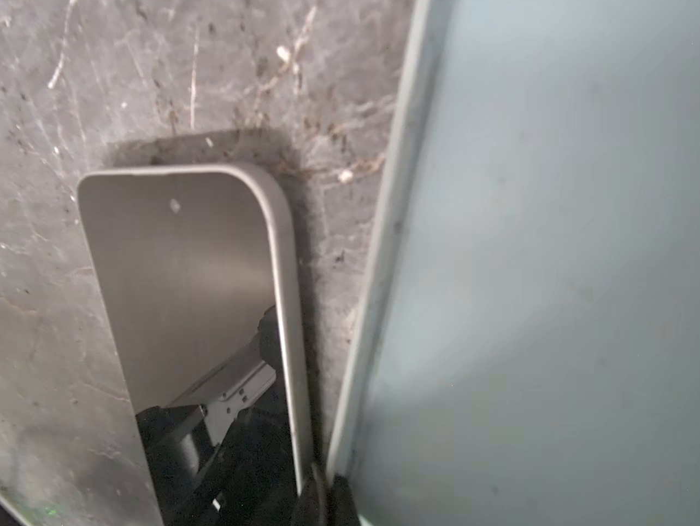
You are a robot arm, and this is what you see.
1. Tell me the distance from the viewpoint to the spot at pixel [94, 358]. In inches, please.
Its depth is about 6 in.
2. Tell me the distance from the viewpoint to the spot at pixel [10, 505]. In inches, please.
Its depth is about 10 in.
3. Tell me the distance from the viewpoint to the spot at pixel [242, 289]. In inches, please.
Its depth is about 4 in.
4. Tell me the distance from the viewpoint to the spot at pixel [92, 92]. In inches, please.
Its depth is about 4 in.
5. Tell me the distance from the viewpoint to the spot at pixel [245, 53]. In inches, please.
Its depth is about 3 in.
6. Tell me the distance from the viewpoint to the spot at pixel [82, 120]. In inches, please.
Its depth is about 4 in.
